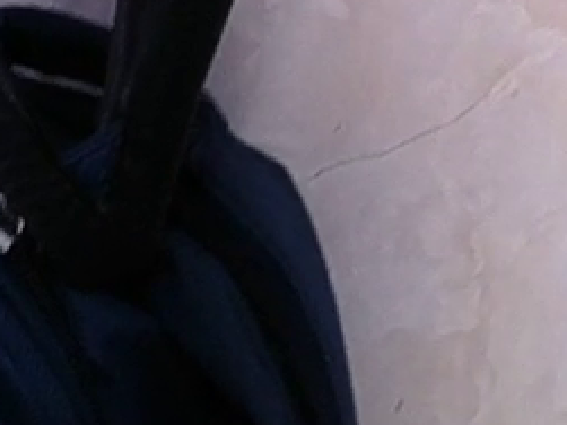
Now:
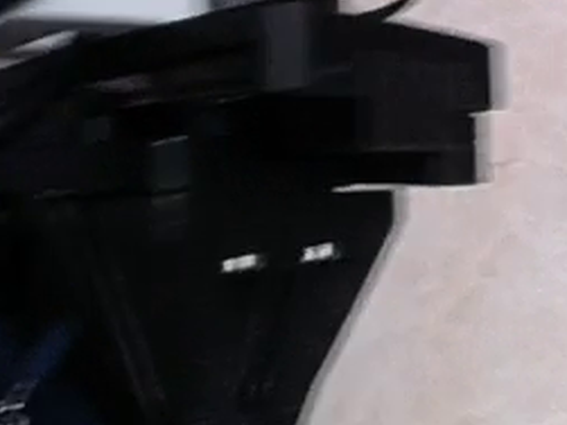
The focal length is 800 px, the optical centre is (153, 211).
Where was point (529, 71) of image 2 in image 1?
out of view
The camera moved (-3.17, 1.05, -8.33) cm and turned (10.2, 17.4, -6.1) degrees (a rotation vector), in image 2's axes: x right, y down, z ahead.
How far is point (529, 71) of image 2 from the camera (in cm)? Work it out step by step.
In image 1: out of view, so can't triangulate
Estimated depth ≈ 29.2 cm
